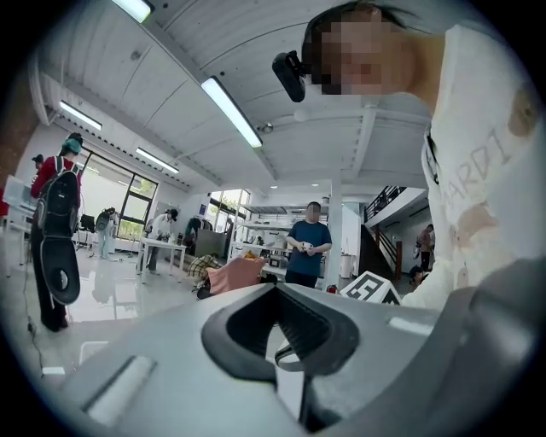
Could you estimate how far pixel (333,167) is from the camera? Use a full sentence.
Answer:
Looking through the camera, pixel (333,167) is about 265.5 cm away.
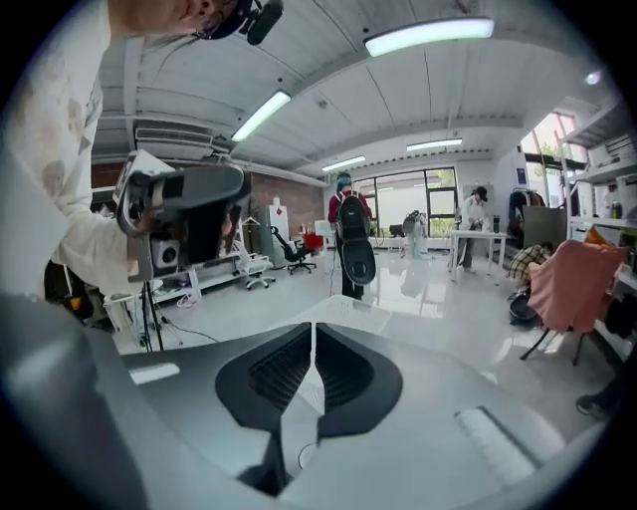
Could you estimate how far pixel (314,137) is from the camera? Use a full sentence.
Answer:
Looking through the camera, pixel (314,137) is about 285.1 cm away.
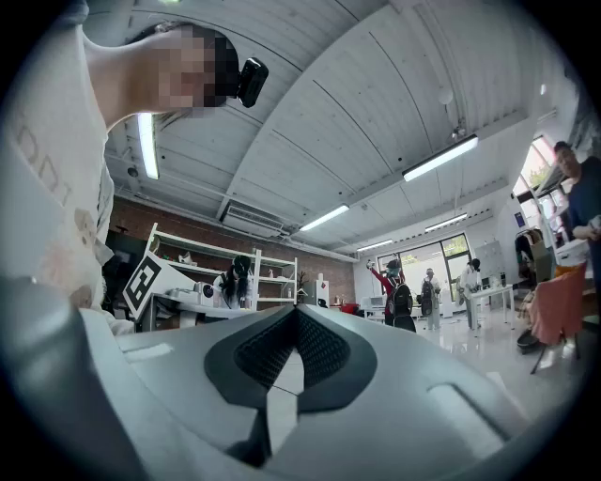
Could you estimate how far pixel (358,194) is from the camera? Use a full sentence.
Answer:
Looking through the camera, pixel (358,194) is about 251.1 cm away.
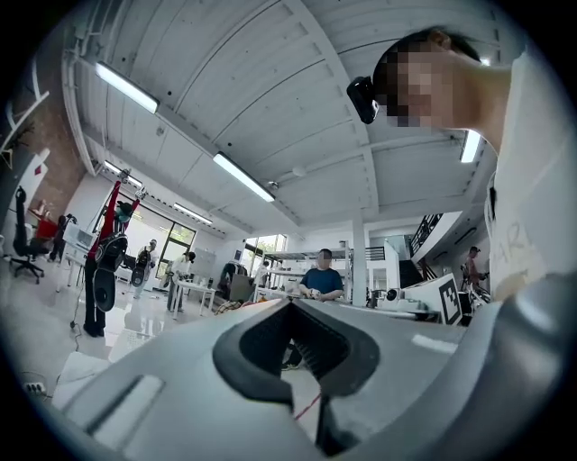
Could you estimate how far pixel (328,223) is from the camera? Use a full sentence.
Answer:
Looking through the camera, pixel (328,223) is about 316.1 cm away.
